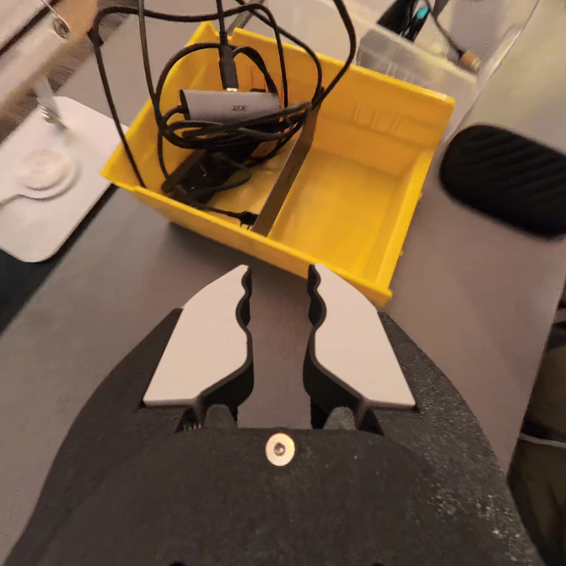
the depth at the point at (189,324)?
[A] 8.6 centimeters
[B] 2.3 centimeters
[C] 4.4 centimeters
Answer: [A]
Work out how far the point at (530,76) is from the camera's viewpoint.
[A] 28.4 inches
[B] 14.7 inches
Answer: [B]
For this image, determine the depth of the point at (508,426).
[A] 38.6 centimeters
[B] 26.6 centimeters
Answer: [B]
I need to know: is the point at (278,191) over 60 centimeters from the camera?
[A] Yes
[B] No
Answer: [B]
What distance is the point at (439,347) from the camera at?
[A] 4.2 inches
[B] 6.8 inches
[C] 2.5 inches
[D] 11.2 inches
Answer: [D]
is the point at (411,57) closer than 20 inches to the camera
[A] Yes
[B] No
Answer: [A]
